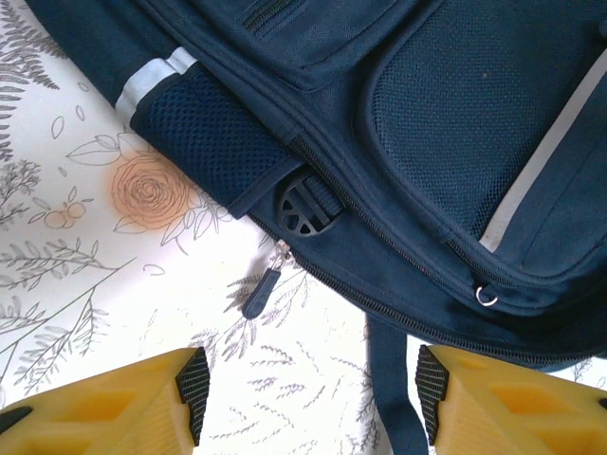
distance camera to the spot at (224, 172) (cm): 18
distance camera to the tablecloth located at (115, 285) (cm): 19
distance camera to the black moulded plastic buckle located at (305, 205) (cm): 19
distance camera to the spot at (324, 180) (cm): 18
